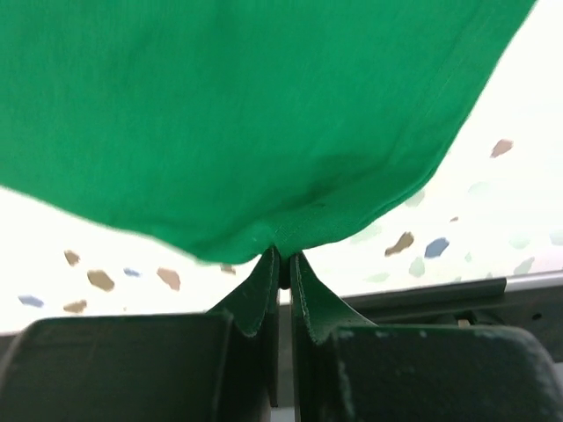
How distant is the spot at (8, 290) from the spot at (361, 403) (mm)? 248 millimeters
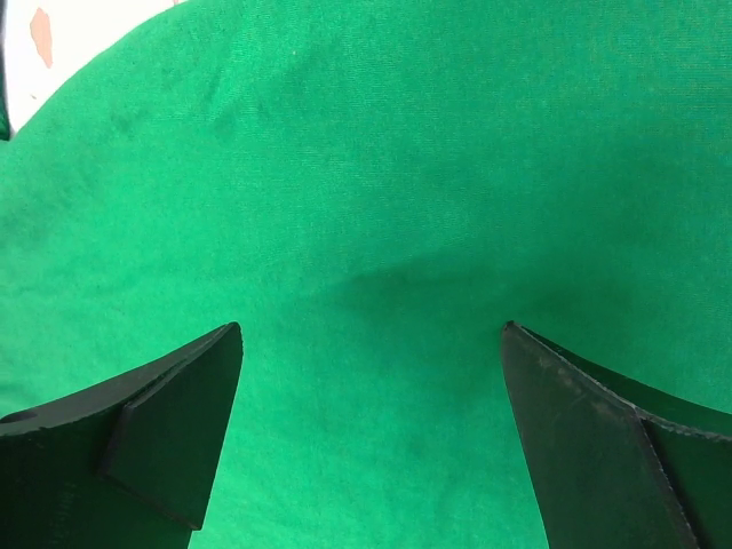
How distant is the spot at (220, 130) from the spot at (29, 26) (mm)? 110 millimeters
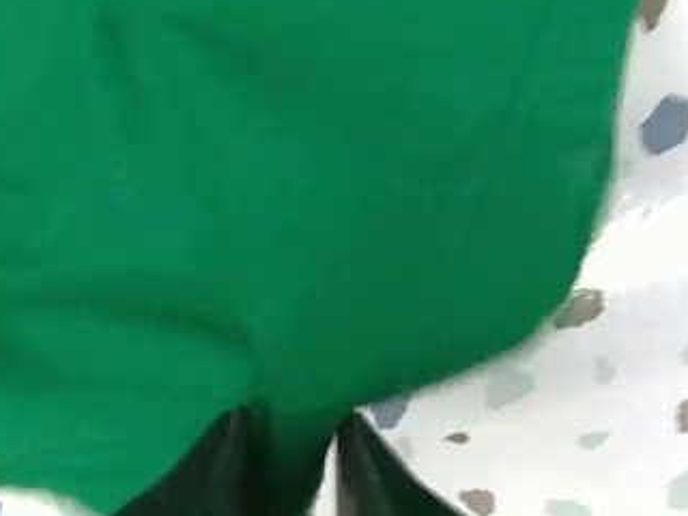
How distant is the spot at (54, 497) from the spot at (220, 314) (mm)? 92 millimeters
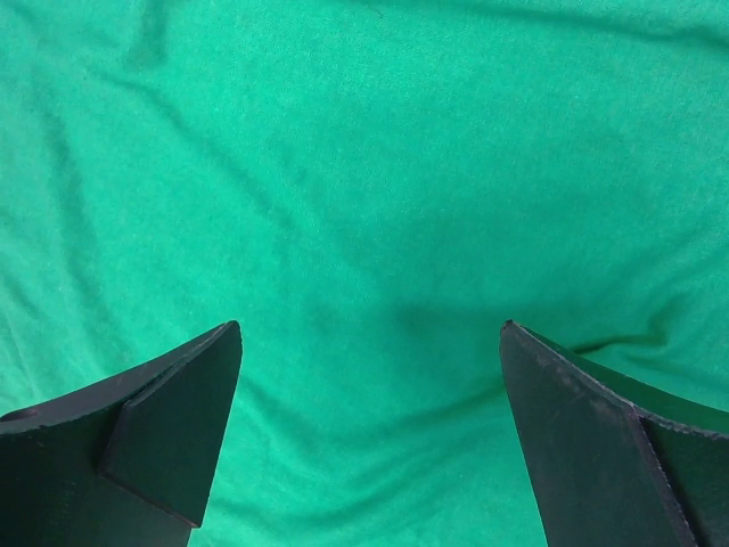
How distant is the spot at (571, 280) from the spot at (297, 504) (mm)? 172 millimeters
